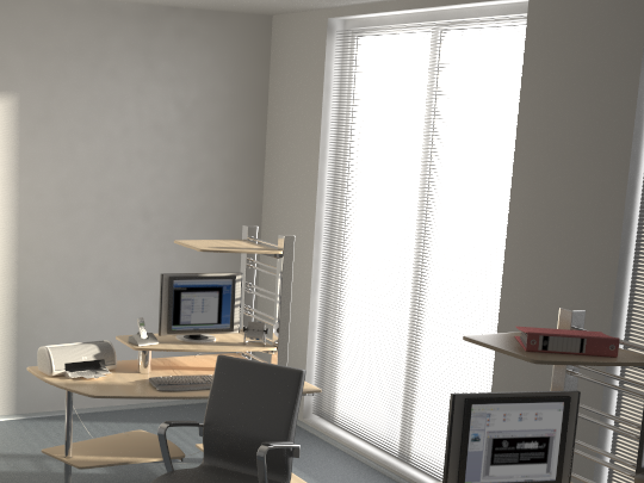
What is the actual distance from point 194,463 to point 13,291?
6.00ft

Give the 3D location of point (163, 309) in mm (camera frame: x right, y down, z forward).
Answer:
(-938, 403, 6226)

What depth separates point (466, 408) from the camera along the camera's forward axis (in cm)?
389

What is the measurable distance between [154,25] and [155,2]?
0.73ft

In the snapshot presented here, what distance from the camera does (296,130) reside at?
25.7 ft

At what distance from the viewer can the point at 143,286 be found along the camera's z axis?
7.85 meters

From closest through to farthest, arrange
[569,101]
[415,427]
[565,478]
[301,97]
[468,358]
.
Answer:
[565,478] < [569,101] < [468,358] < [415,427] < [301,97]

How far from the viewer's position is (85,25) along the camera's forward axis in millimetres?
7366

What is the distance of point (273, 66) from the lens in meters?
8.12

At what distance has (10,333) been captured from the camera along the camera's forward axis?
24.1 feet

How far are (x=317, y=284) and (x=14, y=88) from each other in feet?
8.33

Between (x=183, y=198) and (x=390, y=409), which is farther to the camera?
(x=183, y=198)

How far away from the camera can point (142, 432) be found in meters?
6.46

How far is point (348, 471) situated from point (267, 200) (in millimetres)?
2338

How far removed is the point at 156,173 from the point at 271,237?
40.6 inches

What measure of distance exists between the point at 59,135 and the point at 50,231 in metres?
0.69

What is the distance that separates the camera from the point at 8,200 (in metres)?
7.23

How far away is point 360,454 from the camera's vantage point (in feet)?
23.4

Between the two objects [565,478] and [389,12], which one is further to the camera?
[389,12]

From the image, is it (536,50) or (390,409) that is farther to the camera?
(390,409)

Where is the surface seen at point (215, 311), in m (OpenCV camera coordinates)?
(-0.65, 0.43, 6.36)

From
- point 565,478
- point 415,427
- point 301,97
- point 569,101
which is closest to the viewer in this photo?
point 565,478

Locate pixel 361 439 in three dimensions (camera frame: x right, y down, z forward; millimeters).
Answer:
(272, 1355, 7236)
